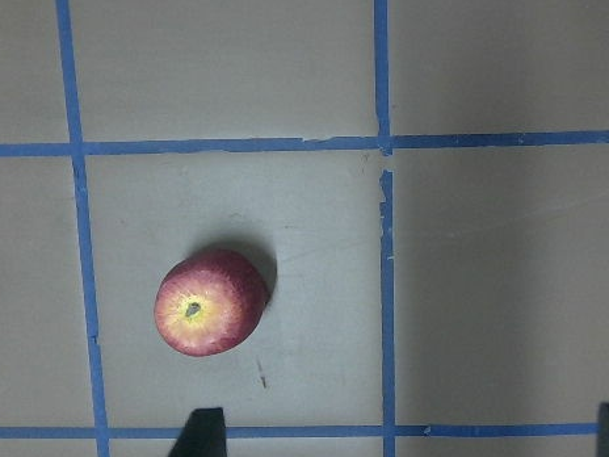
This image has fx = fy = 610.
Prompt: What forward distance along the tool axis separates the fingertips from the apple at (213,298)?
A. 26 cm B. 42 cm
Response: A. 26 cm

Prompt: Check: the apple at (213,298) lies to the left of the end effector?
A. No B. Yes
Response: B. Yes

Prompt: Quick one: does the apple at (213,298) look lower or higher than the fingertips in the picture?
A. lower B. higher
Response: B. higher

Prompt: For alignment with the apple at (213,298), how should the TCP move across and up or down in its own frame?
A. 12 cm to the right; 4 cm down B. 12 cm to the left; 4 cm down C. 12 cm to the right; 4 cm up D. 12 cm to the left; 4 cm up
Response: B. 12 cm to the left; 4 cm down

